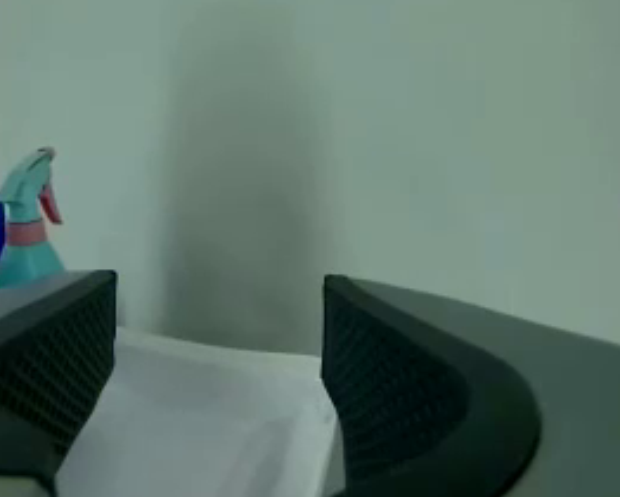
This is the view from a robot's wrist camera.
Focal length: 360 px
- Camera-to-spot at (233, 327) range? Write numbers in words.
- Nineteen inches
- Calculate the distance from the spot at (256, 164) to the spot at (233, 327). Write numbers in words.
- Eight inches
- So how far away from us is the spot at (509, 20) in this picture? Write numbers in words.
- Twelve inches
- Range to the spot at (155, 60)? Write numbers in words.
- Sixteen inches
- how far away is the spot at (294, 164) from the camera in this shot
Write numbers in words.
- Sixteen inches
- Tell me which of the spot at (467, 128) and the spot at (256, 164) is more distant from the lens.
- The spot at (256, 164)
- I'd like the distance from the camera to the spot at (398, 242). Write numbers in words.
- Sixteen inches
